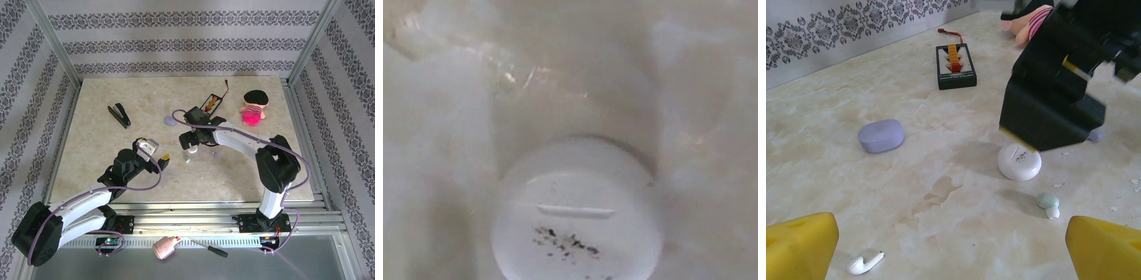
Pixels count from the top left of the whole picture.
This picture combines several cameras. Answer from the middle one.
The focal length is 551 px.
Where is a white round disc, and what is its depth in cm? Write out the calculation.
Pixel: (579, 224)
Opposite edges: (492, 243), (656, 210)
Span in pixels = sqrt((656 - 492)^2 + (243 - 210)^2) = 167 px
Actual span: about 4.7 cm
Depth = focal length * actual span / span in pixels = 551 * 4.7 / 167 = 15.5 cm
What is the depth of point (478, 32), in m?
0.168
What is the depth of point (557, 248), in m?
0.148
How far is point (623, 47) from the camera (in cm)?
16.8
